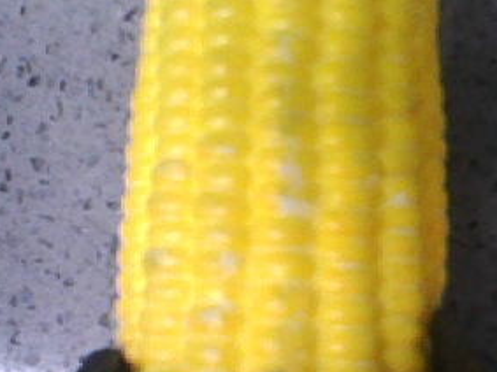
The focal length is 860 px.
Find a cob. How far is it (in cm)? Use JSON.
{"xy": [283, 230], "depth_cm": 10.3}
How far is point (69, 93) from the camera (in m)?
0.16
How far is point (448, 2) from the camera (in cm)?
15.5
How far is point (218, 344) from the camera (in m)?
0.10
